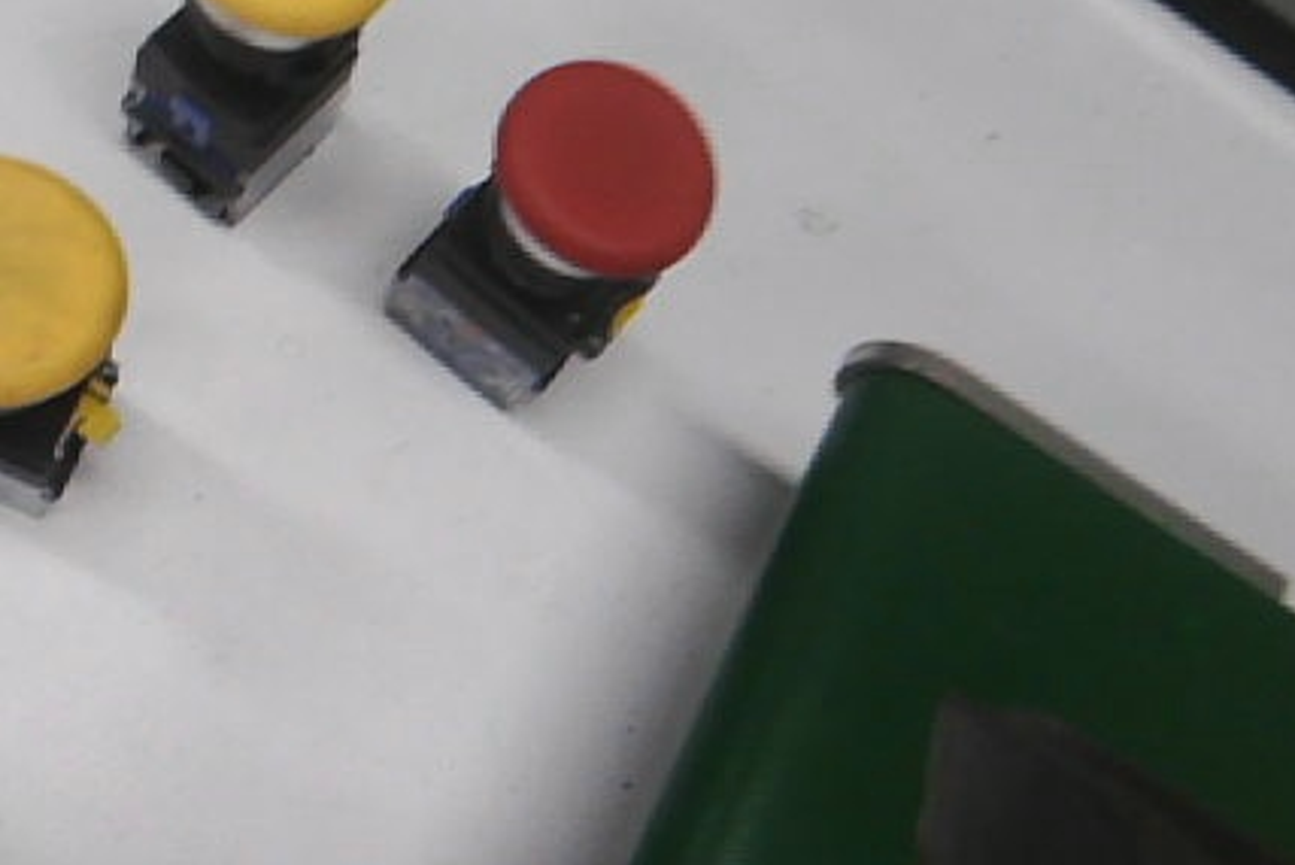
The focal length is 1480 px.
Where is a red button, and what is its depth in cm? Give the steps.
Pixel: (605, 171)
Endpoints: (526, 86), (691, 251)
Apparent size = √((691 − 526)² + (251 − 86)²) = 233 px
Actual size ≈ 3.8 cm
Depth = focal length × actual size / apparent size = 1480 × 3.8 / 233 = 24.1 cm
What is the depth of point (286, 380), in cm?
29.2
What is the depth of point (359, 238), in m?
0.304
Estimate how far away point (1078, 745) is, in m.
0.093
